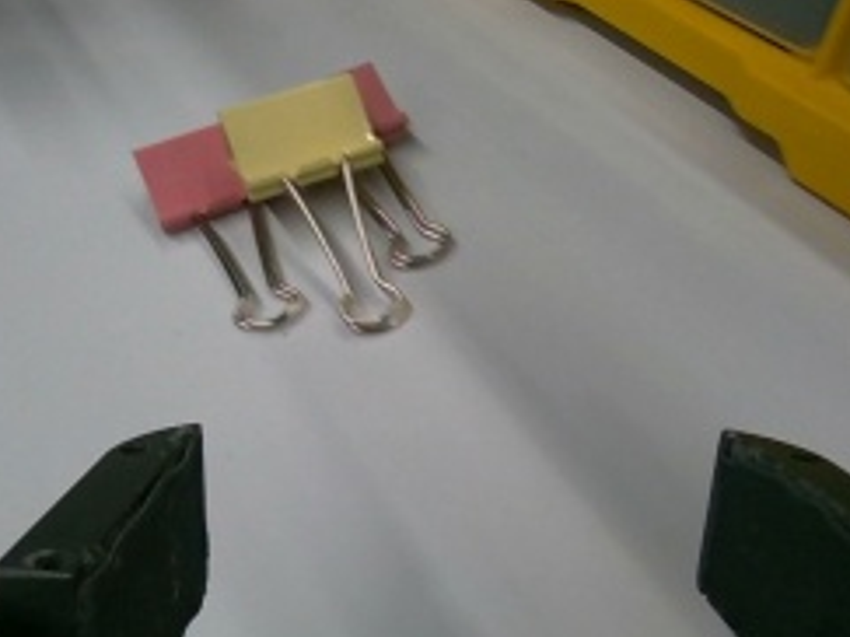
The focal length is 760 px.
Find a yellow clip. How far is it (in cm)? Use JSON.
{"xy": [295, 131], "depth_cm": 22.1}
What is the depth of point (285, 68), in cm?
29.0
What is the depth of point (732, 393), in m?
0.189
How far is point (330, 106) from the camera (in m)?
0.223
